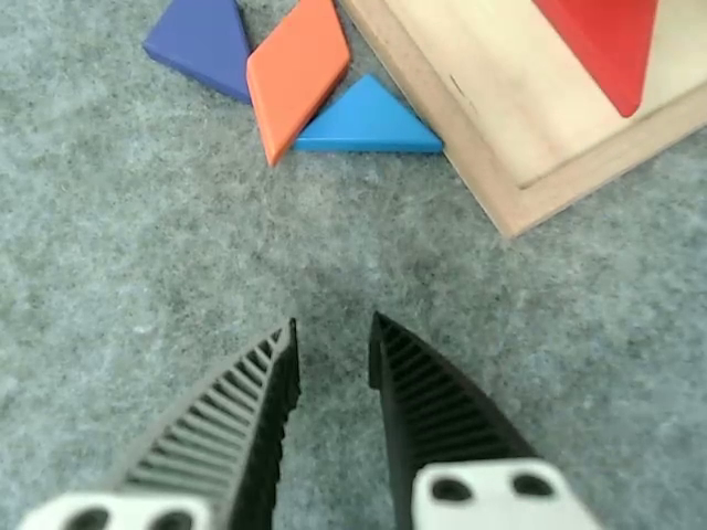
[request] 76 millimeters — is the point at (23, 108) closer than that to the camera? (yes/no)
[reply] No
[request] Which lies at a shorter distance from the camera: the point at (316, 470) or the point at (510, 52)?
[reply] The point at (316, 470)
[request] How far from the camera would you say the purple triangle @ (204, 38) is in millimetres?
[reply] Roughly 165 millimeters
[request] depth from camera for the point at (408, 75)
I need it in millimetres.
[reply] Roughly 164 millimeters
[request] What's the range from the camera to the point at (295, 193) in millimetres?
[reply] Roughly 160 millimeters
